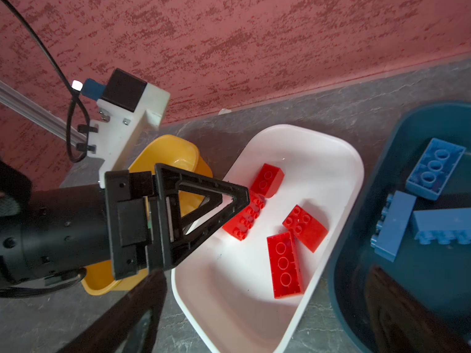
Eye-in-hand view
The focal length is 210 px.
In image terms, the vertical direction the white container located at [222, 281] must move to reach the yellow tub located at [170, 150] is up.
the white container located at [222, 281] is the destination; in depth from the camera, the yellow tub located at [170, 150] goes closer
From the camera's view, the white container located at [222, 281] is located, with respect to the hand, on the left.
